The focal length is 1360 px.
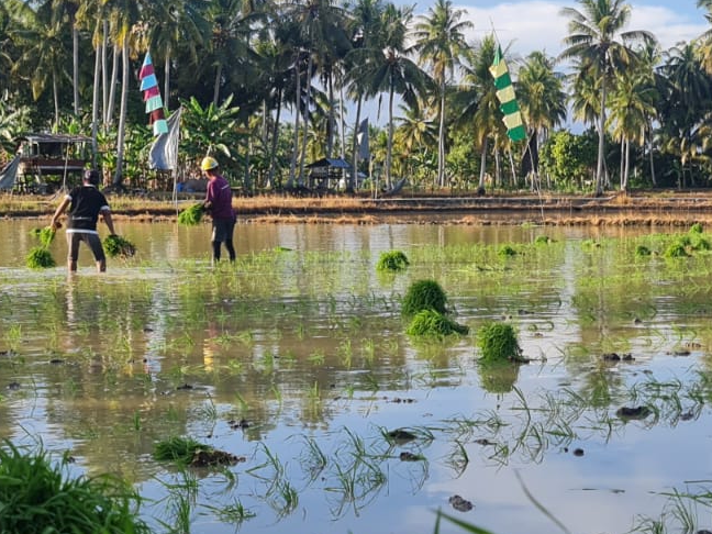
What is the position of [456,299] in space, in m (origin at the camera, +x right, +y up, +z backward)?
(1.17, -0.38, -15.79)

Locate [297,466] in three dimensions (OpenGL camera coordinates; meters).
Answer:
(-0.30, -1.03, -7.00)

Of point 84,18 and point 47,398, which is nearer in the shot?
point 47,398

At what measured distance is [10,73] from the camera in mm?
73805

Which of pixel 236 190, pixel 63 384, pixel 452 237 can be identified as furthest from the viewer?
pixel 236 190

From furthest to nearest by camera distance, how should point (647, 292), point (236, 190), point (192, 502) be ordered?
1. point (236, 190)
2. point (647, 292)
3. point (192, 502)

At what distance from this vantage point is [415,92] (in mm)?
74675

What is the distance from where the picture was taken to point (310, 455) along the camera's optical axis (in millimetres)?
7222

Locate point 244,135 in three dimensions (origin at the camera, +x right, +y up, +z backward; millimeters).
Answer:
(-5060, 6006, -63642)

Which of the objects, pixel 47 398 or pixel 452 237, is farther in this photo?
pixel 452 237

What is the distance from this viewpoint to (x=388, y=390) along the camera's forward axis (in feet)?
30.4

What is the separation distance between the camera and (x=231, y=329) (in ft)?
42.1

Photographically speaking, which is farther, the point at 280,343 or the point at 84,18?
the point at 84,18

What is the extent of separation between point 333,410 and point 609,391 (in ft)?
6.16

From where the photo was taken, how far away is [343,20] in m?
71.9

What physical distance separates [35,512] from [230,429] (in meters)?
3.43

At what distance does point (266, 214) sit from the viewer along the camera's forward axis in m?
44.4

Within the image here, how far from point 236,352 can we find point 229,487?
4689mm

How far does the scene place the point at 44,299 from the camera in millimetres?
15786

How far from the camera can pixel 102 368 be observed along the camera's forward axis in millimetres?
10304

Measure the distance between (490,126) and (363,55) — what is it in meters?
9.85

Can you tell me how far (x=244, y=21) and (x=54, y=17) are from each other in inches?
375

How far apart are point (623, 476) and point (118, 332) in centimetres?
694
